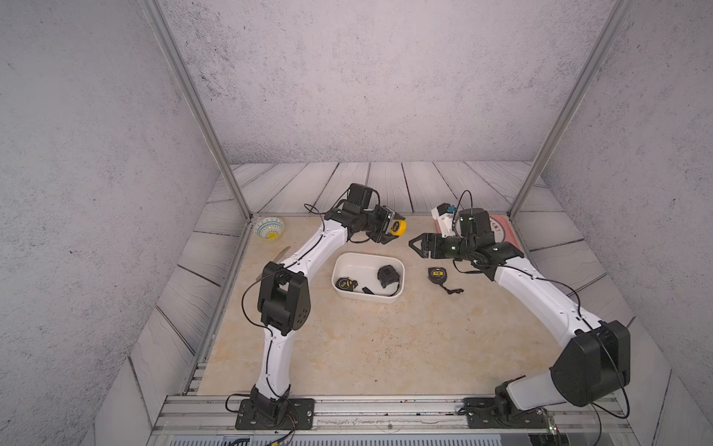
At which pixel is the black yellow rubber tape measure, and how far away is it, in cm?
(345, 283), 97.6 cm
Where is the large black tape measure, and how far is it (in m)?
(386, 275), 0.994 m
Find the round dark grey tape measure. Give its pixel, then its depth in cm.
(438, 275), 99.3 cm
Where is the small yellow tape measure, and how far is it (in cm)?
(398, 228), 86.3 cm
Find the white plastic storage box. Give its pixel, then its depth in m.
(363, 268), 1.055 m
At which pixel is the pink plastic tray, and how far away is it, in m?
(509, 237), 1.142 m
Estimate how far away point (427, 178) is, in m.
1.146
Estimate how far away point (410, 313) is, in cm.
94.1
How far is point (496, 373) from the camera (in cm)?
81.5
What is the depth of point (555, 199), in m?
1.006
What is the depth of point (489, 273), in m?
0.593
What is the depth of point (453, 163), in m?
1.095
